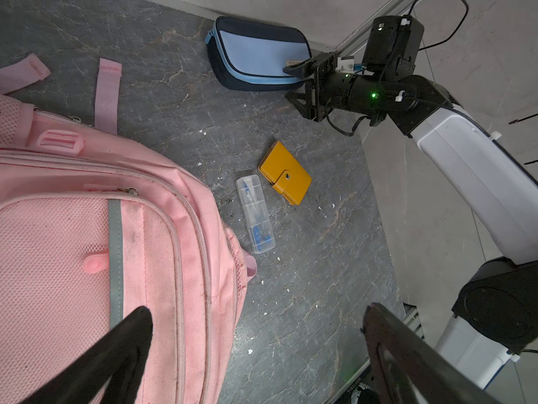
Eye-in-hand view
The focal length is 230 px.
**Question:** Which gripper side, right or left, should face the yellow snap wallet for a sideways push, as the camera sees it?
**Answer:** right

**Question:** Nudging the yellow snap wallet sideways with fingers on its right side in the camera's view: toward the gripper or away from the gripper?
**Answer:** toward the gripper

